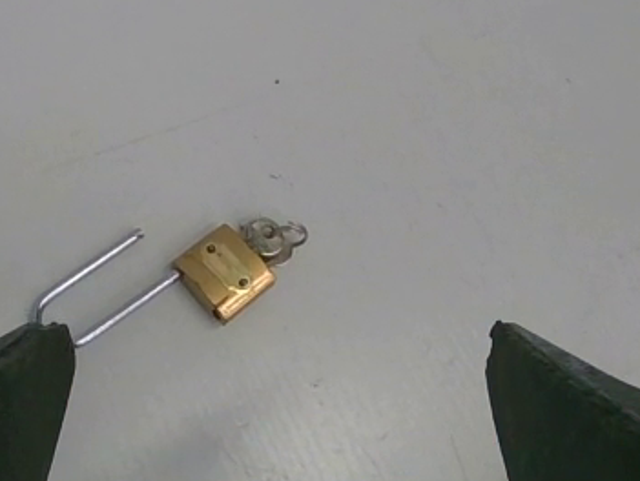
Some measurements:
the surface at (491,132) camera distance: 341 mm
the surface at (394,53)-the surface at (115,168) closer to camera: the surface at (115,168)
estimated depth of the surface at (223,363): 259 mm
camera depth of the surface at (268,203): 288 mm
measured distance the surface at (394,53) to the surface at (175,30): 102 mm
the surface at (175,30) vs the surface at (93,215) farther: the surface at (175,30)
